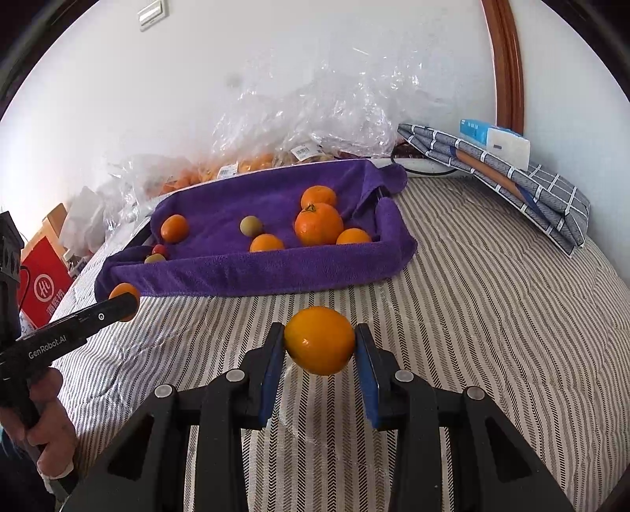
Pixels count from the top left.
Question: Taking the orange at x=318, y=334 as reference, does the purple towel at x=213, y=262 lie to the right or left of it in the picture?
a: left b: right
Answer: a: left

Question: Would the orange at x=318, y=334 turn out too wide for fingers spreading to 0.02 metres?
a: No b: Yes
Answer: b: Yes

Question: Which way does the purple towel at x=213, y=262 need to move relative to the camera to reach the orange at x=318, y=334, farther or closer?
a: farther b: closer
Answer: b: closer

